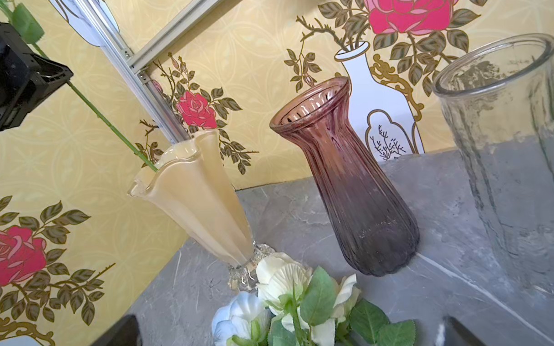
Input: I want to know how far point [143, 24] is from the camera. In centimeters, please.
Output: 70.8 cm.
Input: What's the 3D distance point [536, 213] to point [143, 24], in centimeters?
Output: 78.3 cm.
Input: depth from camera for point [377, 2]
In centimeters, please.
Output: 46.1 cm.
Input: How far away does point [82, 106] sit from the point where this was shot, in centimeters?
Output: 71.1 cm.
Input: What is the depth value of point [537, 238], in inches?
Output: 9.5 in.
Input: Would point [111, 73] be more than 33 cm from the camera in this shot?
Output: Yes.
